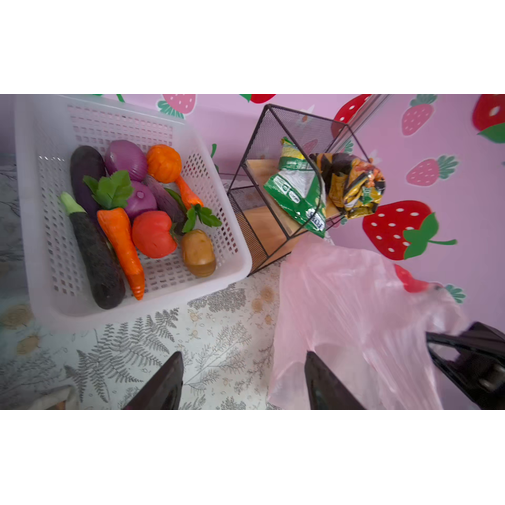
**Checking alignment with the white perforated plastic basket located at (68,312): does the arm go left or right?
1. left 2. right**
1. left

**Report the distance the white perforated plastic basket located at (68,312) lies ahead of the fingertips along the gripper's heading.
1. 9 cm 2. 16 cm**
1. 9 cm

